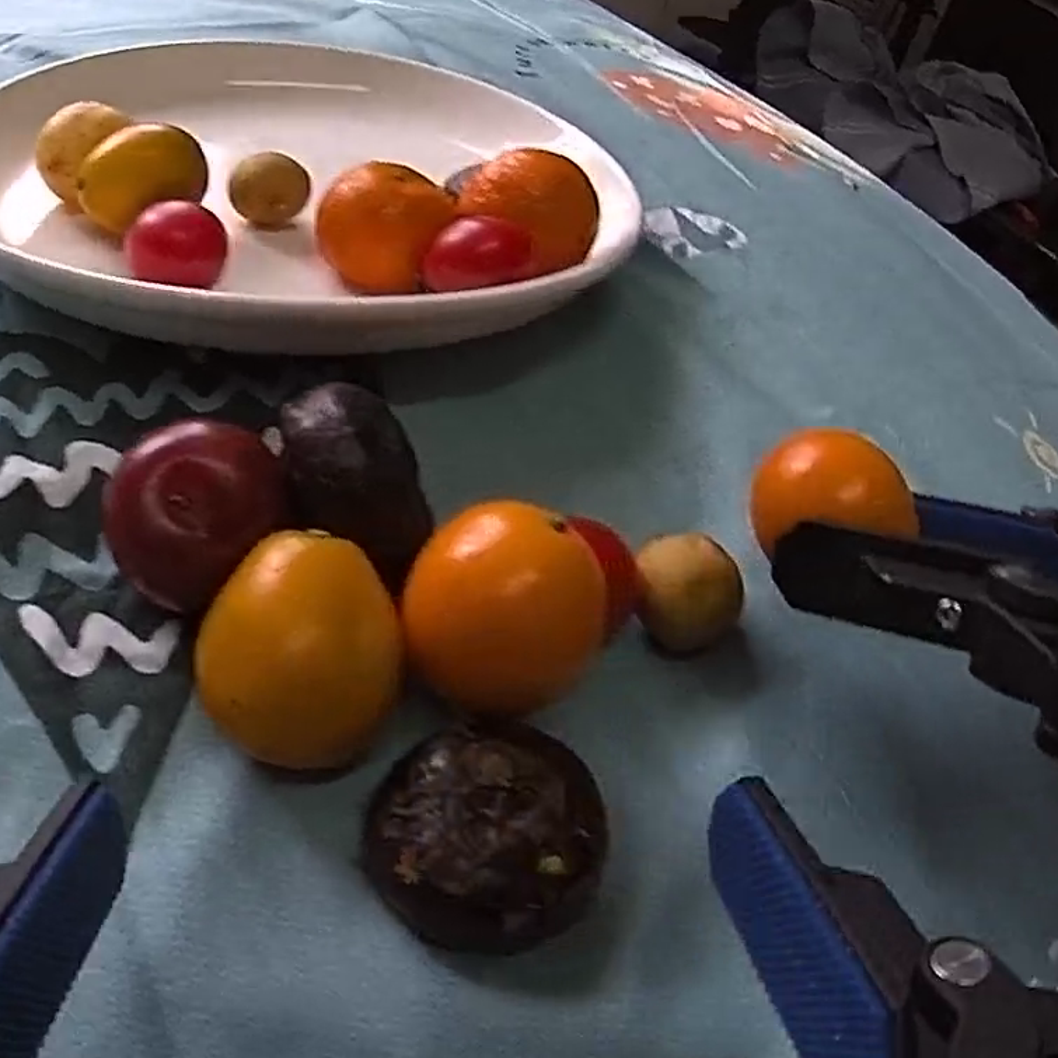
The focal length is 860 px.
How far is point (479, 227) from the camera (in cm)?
22.7
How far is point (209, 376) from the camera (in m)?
0.22
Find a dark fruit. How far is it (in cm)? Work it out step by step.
Position in the image: (192, 495)
Opposite edges: (123, 573), (258, 436)
Apparent size = sqrt((258 - 123)^2 + (573 - 436)^2) = 192 px
Real size ≈ 3.7 cm
Depth = focal length * real size / apparent size = 860 * 3.7 / 192 = 16.6 cm
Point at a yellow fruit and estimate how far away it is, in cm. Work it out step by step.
Position in the image: (301, 634)
Opposite edges: (240, 747), (368, 559)
Apparent size = sqrt((368 - 240)^2 + (747 - 559)^2) = 227 px
Real size ≈ 3.9 cm
Depth = focal length * real size / apparent size = 860 * 3.9 / 227 = 14.8 cm
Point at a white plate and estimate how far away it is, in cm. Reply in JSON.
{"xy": [341, 110], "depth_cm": 35.1}
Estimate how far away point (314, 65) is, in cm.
35.5
